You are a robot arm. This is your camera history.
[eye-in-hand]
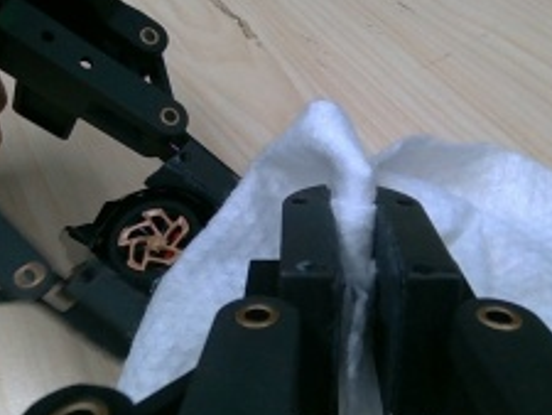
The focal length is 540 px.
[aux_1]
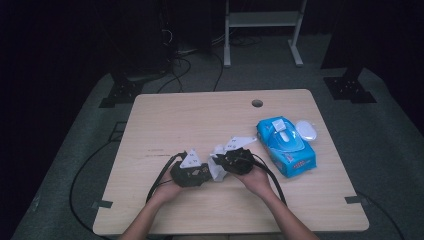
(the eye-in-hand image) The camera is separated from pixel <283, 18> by 28.2 cm.
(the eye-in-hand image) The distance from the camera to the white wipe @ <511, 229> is 12.8 cm.
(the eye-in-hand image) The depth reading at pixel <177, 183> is 13.9 cm.
